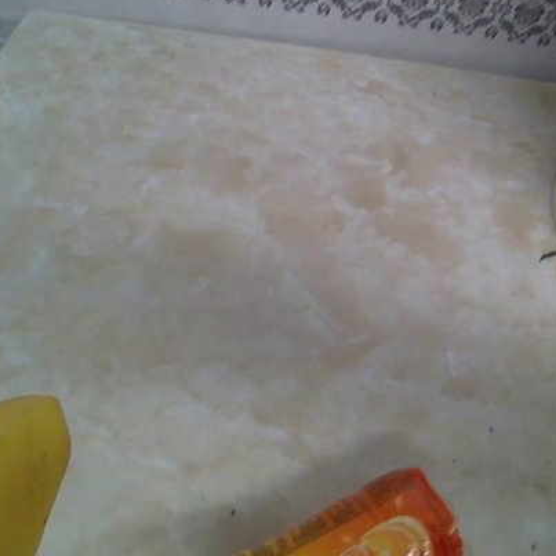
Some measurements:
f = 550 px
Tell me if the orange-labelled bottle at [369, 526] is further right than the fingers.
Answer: Yep.
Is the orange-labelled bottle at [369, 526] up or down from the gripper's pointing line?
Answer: Down.
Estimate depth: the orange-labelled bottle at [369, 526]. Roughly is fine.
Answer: Around 10 inches.
